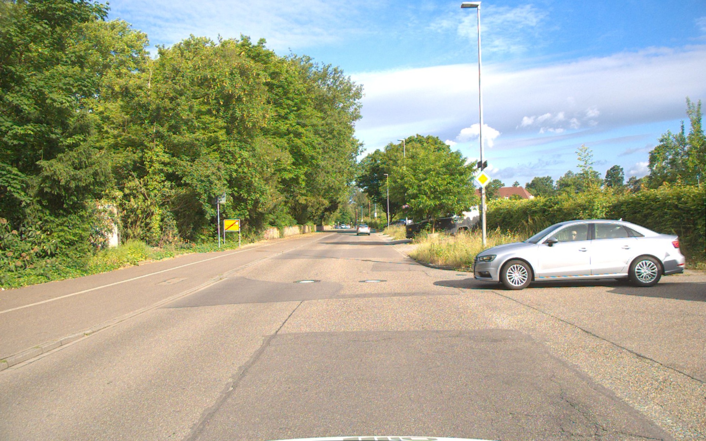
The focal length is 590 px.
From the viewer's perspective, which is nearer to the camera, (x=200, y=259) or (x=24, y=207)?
(x=24, y=207)

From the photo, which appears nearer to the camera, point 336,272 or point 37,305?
point 37,305

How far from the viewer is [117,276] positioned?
18.2 meters

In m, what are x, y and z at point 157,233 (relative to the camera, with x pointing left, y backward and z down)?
(11.53, -34.10, 0.90)

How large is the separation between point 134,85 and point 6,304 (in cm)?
2681

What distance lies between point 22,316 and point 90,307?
1476mm

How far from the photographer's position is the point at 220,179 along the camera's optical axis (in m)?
35.3

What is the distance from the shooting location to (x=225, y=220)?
37.6m

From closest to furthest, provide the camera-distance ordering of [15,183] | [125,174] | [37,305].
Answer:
[37,305] → [15,183] → [125,174]

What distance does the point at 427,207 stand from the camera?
127 feet

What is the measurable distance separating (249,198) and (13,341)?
31612 millimetres

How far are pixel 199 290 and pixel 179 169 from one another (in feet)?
58.0

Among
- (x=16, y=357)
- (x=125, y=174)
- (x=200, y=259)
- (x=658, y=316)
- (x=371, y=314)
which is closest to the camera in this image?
(x=16, y=357)

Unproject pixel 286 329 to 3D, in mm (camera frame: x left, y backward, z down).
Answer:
(1007, -8269, 1500)

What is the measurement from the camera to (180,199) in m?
35.0

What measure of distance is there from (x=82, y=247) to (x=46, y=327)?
10.4 m

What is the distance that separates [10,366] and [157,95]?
1333 inches

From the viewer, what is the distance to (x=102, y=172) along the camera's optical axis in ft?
60.7

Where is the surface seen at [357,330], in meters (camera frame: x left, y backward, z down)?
(0.02, -7.98, 1.46)

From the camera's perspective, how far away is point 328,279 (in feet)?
55.5

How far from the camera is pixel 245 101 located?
38.0 metres

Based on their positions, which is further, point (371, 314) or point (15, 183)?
point (15, 183)

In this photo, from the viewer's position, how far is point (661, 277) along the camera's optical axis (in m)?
12.3
